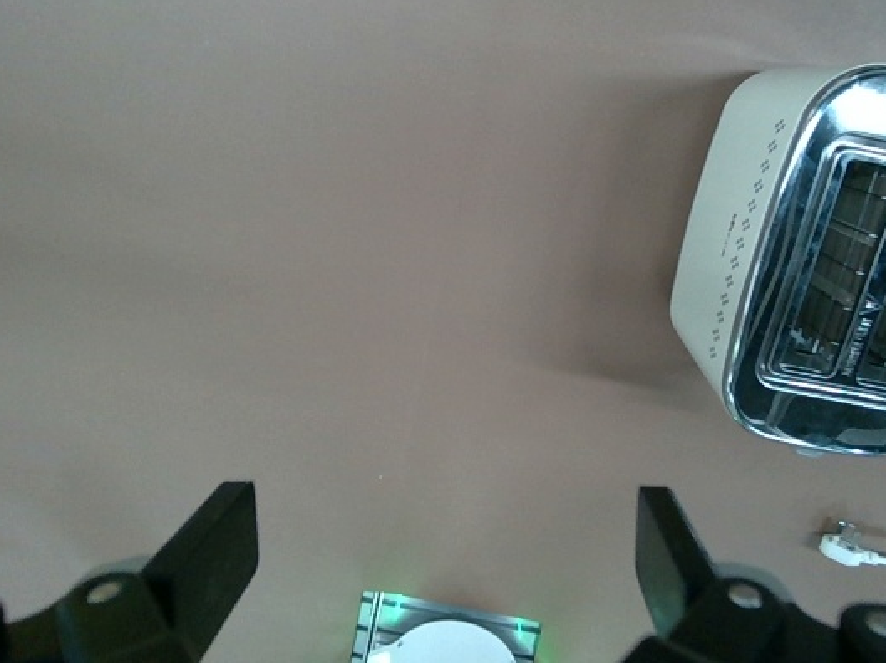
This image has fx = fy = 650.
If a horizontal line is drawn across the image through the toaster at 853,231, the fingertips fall below it.
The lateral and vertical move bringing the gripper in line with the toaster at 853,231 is 0.249 m right and 0.050 m up.
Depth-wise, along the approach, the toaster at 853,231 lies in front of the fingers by 0.266 m.
